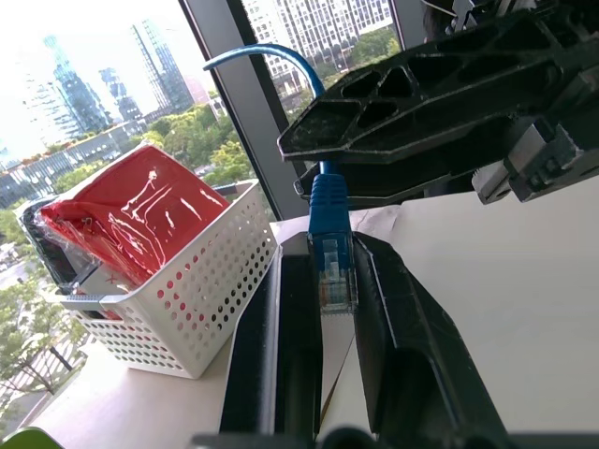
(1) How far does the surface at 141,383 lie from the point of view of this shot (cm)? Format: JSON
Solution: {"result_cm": 43}
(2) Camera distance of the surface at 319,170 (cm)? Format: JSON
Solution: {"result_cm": 11}
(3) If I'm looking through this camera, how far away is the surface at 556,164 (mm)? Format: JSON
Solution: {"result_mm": 94}
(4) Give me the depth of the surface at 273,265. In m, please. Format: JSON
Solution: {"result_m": 0.08}
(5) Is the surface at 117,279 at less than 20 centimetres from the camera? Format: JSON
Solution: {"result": false}
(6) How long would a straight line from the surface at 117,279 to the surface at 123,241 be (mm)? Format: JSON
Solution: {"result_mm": 39}
